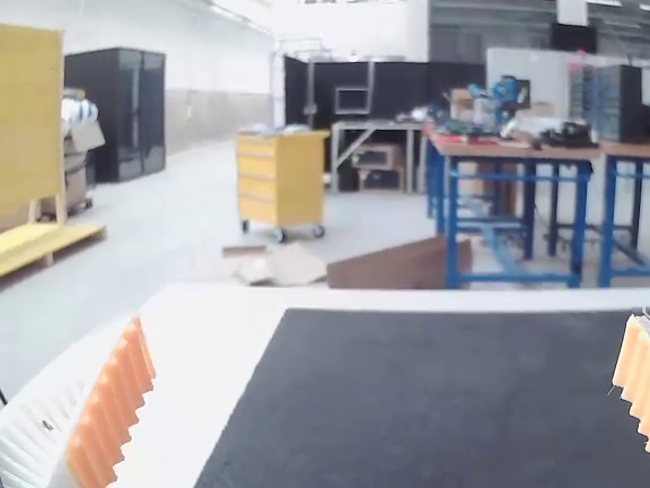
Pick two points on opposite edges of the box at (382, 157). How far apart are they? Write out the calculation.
Physical size ≈ 69.9 cm
Edges: (353, 157), (403, 157)
Size in the image = 403 - 353 = 50 px
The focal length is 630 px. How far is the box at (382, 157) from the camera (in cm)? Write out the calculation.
Distance = focal length · physical size / size in the image = 630 · 69.9 / 50 = 880.7 cm
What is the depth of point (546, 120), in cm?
344.6
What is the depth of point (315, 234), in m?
5.99
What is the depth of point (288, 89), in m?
8.59
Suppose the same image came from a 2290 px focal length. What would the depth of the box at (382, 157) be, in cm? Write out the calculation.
Distance = focal length · physical size / size in the image = 2290 · 69.9 / 50 = 3201.4 cm
